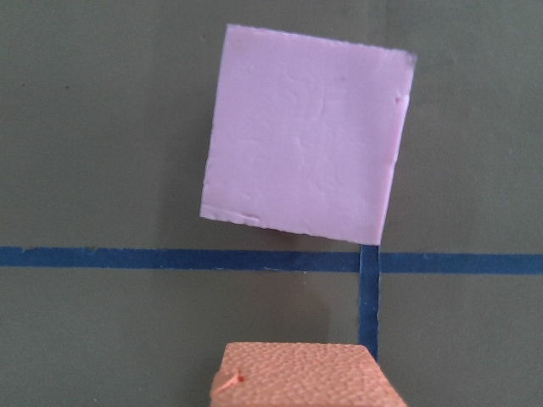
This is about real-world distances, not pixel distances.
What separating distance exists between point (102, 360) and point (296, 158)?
14.4 cm

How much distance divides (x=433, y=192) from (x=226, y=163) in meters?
0.105

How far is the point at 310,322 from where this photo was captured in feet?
0.618

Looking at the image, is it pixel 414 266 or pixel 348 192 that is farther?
pixel 414 266

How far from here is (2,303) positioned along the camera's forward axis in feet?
0.630

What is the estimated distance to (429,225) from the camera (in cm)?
18.4

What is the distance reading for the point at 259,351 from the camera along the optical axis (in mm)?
143

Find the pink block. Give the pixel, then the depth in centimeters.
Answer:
(307, 135), 12.7 centimeters

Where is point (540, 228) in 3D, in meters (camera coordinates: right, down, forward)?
(0.125, 0.011, 0.183)

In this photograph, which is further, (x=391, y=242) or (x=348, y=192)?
(x=391, y=242)

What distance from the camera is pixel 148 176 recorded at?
7.31 inches

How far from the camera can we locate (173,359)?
191 mm

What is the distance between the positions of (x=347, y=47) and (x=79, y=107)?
129mm

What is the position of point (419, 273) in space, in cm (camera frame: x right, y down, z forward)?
(7.0, 3.2, 18.6)

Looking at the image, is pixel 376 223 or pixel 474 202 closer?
pixel 376 223

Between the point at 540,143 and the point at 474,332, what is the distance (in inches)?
3.67

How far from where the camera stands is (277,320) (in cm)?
18.9

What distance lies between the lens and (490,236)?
0.603 ft
